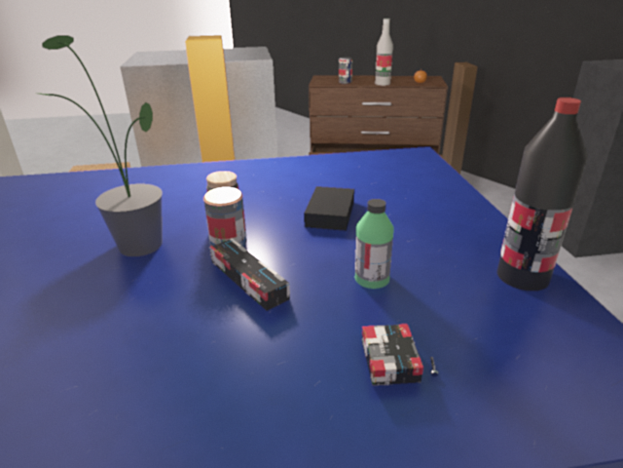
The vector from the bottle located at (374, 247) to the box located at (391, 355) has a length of 196 millimetres.
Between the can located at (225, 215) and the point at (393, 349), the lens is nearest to the point at (393, 349).
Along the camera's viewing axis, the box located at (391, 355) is 625 millimetres out.
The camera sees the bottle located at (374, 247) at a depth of 760 millimetres.
